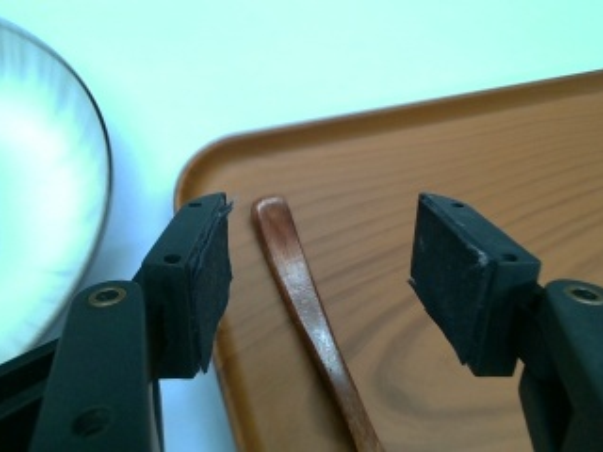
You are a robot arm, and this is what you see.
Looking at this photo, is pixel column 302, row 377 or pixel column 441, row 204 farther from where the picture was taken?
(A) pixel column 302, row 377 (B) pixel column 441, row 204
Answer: A
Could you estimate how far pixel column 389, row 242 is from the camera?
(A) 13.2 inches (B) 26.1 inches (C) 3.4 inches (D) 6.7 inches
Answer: D
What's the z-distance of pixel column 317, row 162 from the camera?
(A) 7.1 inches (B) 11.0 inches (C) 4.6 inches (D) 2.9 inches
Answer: A
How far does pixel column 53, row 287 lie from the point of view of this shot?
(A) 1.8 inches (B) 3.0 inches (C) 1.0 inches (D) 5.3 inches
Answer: D
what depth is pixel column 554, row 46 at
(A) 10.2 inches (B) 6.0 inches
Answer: A
